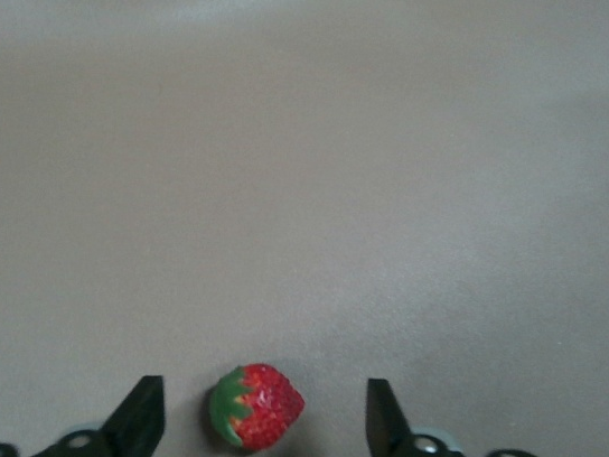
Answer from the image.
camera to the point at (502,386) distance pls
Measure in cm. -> It's about 20.6 centimeters away.
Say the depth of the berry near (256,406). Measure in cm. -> Somewhere near 15.9 centimeters.
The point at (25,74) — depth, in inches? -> Approximately 8.9 inches.
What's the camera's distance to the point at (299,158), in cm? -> 23.8 centimeters from the camera.
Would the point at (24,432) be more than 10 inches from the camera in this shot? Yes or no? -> no
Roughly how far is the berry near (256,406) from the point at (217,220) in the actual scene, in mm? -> Roughly 92 millimeters in a straight line.
